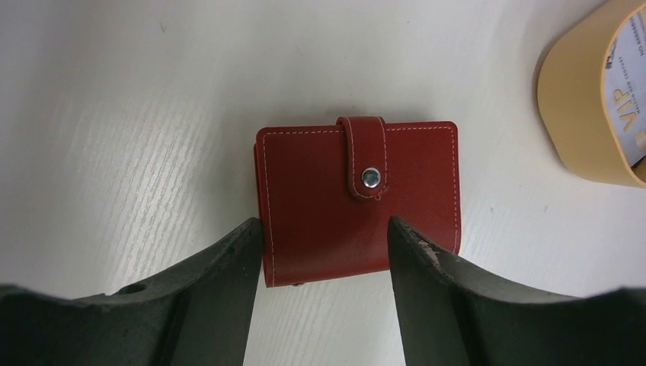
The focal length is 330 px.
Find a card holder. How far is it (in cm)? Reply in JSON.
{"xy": [362, 171], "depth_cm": 15.4}
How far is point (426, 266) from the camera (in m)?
0.090
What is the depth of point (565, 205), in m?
0.219
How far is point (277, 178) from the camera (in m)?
0.145
